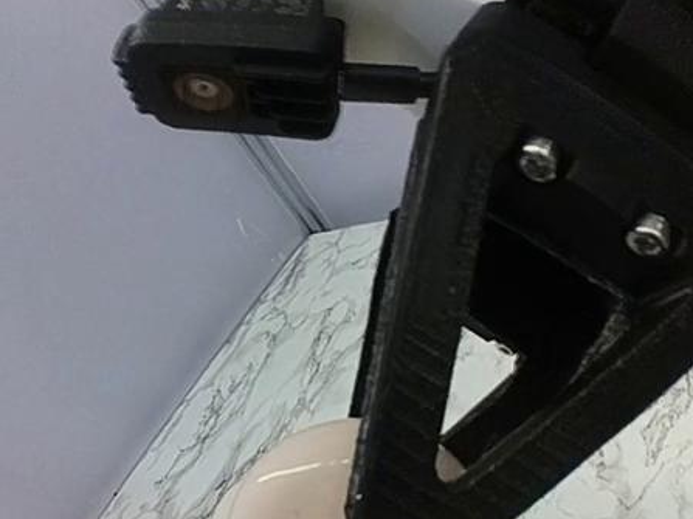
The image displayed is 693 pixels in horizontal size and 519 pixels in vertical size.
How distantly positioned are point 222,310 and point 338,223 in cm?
25.4

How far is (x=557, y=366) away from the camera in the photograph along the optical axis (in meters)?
0.119

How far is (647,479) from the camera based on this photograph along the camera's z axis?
26.6 cm

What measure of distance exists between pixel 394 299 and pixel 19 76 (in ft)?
2.388

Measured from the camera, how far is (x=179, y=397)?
0.693 meters

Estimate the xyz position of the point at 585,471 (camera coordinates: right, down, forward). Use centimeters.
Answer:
(15.6, 13.7, 29.7)

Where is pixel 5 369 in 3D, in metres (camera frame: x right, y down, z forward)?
(-0.422, 0.129, 0.543)

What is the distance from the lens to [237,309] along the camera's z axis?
2.619 ft

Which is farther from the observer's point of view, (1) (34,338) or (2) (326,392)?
(1) (34,338)

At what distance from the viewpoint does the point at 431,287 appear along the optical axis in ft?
0.240

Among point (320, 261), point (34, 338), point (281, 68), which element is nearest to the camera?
point (281, 68)

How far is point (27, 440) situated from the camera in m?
0.546

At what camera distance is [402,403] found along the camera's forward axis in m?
0.072

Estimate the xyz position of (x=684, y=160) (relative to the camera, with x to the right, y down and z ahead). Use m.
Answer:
(0.053, -0.017, 0.071)

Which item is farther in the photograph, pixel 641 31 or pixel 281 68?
pixel 281 68

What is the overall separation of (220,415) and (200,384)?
0.334 ft

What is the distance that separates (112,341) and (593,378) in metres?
0.685

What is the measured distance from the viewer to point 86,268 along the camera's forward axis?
638 millimetres

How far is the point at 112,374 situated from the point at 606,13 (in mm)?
699

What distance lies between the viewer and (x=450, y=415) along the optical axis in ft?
1.319

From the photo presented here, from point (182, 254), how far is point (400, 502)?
2.359ft

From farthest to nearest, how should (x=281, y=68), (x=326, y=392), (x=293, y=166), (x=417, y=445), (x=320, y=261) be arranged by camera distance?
(x=293, y=166)
(x=320, y=261)
(x=326, y=392)
(x=281, y=68)
(x=417, y=445)
